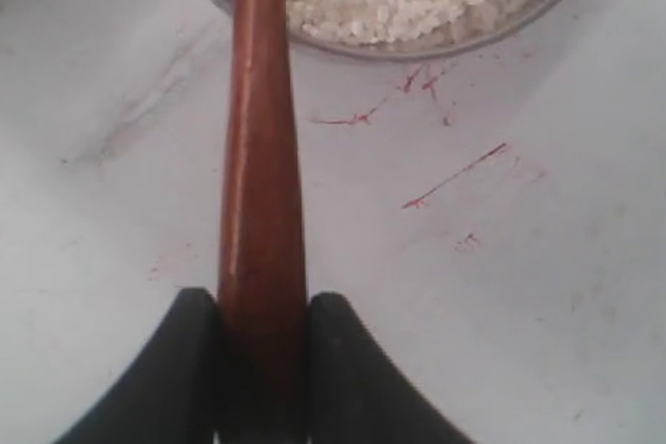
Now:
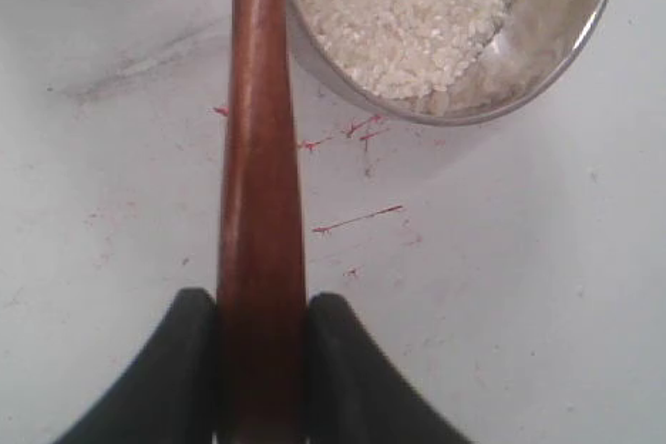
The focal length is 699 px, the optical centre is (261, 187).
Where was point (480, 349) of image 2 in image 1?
out of view
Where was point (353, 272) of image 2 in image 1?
[470, 237]
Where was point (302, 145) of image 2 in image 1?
[354, 120]
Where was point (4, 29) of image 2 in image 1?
[0, 119]
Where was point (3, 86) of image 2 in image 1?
[18, 175]
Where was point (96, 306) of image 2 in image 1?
hidden
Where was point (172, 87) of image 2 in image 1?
[186, 112]
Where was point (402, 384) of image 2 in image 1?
on the gripper
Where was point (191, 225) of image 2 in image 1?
hidden
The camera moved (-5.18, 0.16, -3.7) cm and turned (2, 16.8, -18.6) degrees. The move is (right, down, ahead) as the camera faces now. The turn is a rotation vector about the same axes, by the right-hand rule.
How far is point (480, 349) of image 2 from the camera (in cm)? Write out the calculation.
In image 1: out of view, so can't triangulate
Estimated depth ≈ 34.1 cm
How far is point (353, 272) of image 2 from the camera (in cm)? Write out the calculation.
In image 1: (470, 237)
Lens distortion: small
Corrected for the turn = (470, 237) rotated by (-2, -16.8, 18.6) degrees = (233, 289)
Shift in x = 233 - 353 = -120 px
Pixels from centre = 233 - 261 = -28 px
Depth = (focal length * move right - pixels from centre * move ahead) / shift = (699 * (-5.18) - (-28) * (-3.7)) / (-120) = (-3620.82 - 103.6) / (-120) = -3724.42 / (-120) = 31.0 cm
